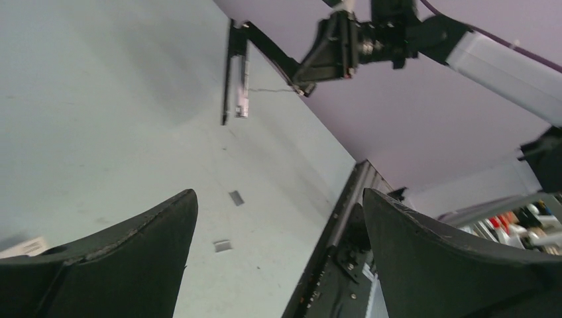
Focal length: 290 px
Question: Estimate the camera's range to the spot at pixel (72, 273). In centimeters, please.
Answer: 6.1

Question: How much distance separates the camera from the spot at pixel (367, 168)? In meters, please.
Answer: 0.844

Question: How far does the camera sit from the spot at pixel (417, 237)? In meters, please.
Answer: 0.089

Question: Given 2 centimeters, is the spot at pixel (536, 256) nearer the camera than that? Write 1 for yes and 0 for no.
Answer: 0

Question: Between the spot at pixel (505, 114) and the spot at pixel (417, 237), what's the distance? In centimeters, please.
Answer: 77.5

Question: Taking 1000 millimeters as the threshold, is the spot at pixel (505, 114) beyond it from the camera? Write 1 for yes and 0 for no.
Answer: 0

